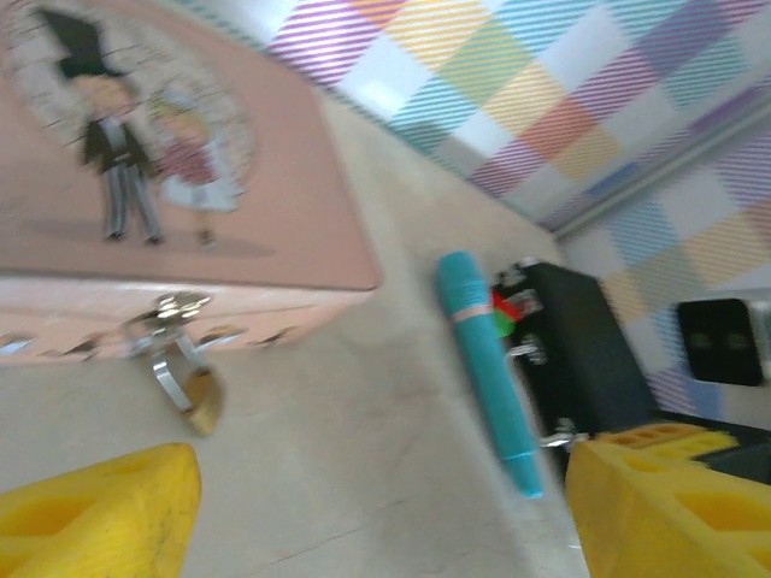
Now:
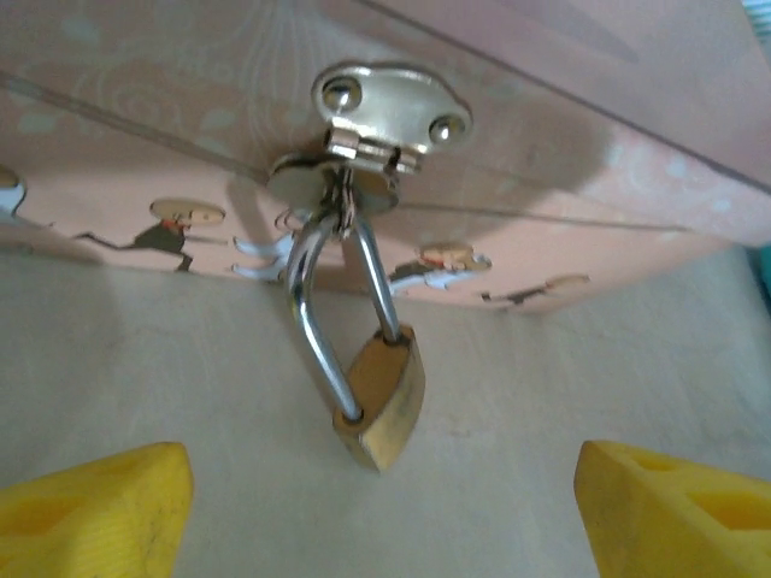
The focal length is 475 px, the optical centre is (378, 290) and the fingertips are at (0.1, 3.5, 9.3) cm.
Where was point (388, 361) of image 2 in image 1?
[200, 382]
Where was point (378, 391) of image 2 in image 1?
[199, 396]
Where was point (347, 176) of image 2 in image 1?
[168, 319]
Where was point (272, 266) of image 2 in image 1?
[136, 349]
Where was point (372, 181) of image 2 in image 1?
[176, 319]
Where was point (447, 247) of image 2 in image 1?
[220, 328]
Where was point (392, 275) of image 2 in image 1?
[199, 342]
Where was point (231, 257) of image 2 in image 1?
[117, 349]
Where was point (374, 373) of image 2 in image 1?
[195, 388]
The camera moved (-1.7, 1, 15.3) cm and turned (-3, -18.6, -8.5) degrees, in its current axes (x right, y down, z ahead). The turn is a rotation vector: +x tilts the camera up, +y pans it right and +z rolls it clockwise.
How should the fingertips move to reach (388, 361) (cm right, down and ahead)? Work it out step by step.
In image 1: (200, 382)
Lens distortion: small, but the point shifts too little to triangulate reliably
Estimated depth ≈ 11.0 cm
Right of the camera = (x - centre x) × depth / focal length = (388 - 378) × 11.0 / 475 = 0.2 cm
Down from the camera = (y - centre y) × depth / focal length = (361 - 290) × 11.0 / 475 = 1.6 cm
Offset = (right, down, depth) - fingertips = (0.2, 1.6, 11.0) - (0.1, 3.5, 9.3) = (0.1, -1.9, 1.7) cm
Between the fingers? no
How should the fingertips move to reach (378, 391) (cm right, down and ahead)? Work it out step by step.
In image 1: (199, 396)
Lens distortion: small
With the camera's turn undone = (199, 396) rotated by (3, 18.6, 8.5) degrees = (351, 349)
Shift in y = 349 - 391 = -42 px
Pixels from centre = 349 - 290 = 59 px
Depth = (focal length × move down - pixels from centre × move ahead) / shift = (475 × 1 - 59 × 15.3) / (-42) = (475 - 902.7) / (-42) = -427.7 / (-42) = 10.2 cm
Right of the camera = (x - centre x) × depth / focal length = (378 - 378) × 10.2 / 475 = 0.0 cm
Down from the camera = (y - centre y) × depth / focal length = (391 - 290) × 10.2 / 475 = 2.2 cm
Offset = (right, down, depth) - fingertips = (0.0, 2.2, 10.2) - (0.1, 3.5, 9.3) = (-0.1, -1.3, 0.9) cm
Between the fingers? maybe
